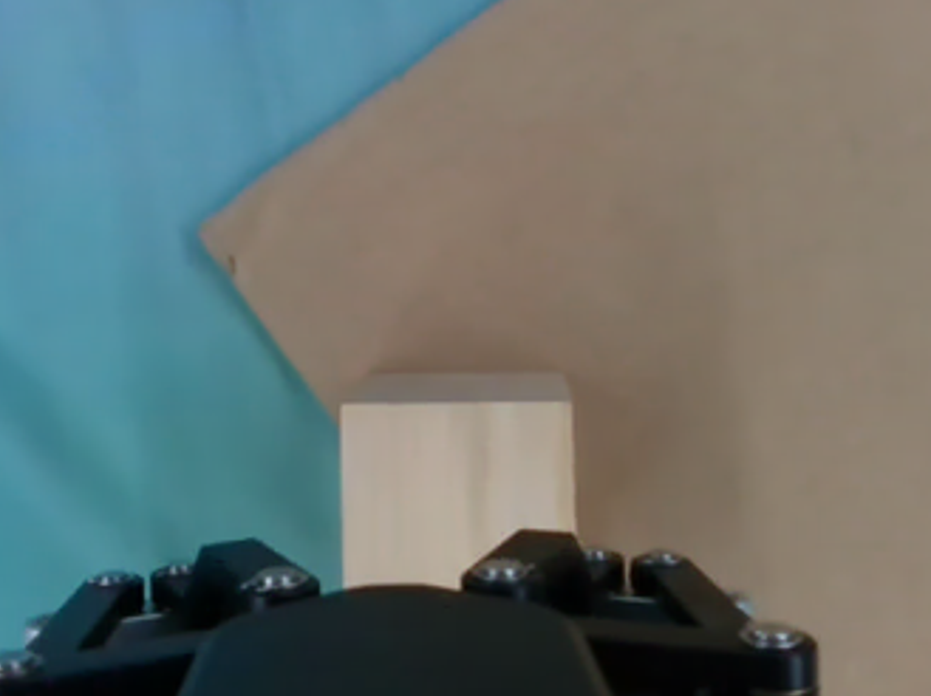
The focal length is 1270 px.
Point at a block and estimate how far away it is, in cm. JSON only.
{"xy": [459, 442], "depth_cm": 32.5}
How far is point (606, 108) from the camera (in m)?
0.38
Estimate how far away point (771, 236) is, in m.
0.38
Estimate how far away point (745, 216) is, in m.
0.38
